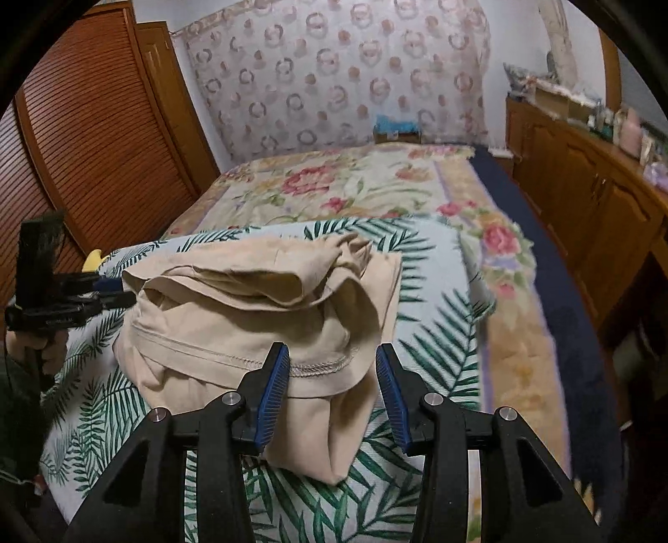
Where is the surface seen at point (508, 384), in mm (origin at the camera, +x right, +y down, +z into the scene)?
(291, 164, 332)

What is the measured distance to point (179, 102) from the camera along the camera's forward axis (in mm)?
1045

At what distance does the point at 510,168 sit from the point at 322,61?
154.6 cm

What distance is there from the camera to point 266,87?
149.0 centimetres

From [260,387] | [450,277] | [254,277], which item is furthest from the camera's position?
[450,277]

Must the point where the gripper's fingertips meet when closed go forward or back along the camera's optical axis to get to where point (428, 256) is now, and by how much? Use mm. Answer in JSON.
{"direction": "forward", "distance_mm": 93}

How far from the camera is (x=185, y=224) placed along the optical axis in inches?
43.73

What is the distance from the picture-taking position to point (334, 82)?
1.426m

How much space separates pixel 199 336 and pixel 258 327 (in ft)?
0.123

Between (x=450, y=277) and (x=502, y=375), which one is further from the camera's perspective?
(x=502, y=375)

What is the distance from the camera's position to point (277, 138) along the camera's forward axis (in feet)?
5.896

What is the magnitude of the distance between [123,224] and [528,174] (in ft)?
7.094

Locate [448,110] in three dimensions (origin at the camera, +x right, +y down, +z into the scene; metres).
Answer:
(0.837, -1.246, 1.410)

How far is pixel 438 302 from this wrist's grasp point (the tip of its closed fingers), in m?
0.104

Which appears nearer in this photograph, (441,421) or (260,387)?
(441,421)

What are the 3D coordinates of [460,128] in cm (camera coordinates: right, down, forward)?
(94.6, -115.1, 147.6)

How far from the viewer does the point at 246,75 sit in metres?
1.416

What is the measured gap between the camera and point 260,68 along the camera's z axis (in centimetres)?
137.0

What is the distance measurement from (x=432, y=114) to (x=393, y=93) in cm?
32.2

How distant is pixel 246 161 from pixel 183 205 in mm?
1097

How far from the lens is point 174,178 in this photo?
1.028 meters

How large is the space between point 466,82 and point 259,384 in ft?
6.814

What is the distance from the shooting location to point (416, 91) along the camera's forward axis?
4.481ft

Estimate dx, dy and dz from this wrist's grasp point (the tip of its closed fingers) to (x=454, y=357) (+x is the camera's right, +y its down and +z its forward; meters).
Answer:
(0.082, 0.012, 0.028)

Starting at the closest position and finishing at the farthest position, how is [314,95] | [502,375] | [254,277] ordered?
[254,277], [502,375], [314,95]

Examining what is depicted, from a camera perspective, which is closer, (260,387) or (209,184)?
(260,387)

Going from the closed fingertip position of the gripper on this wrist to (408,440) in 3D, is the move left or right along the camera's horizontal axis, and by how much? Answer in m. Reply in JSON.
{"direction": "right", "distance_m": 0.022}
